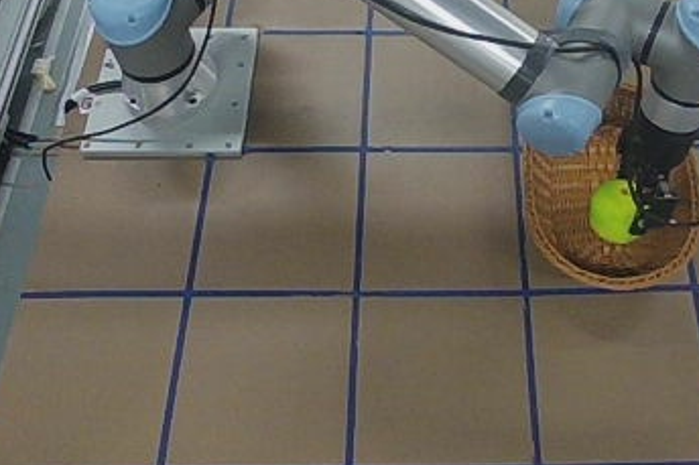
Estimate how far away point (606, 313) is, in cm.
104.9
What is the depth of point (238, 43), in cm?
127.7
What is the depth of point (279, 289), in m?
1.071
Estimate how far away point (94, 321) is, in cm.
104.7
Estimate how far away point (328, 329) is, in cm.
104.0
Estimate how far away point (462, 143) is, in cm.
119.0
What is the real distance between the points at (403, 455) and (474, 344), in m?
0.175
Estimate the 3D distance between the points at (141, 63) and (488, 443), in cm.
71.7
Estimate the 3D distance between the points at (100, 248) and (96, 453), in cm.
29.3
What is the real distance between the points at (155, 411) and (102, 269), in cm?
23.2
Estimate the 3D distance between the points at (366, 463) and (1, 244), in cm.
151.8
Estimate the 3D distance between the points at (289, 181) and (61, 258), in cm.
34.4
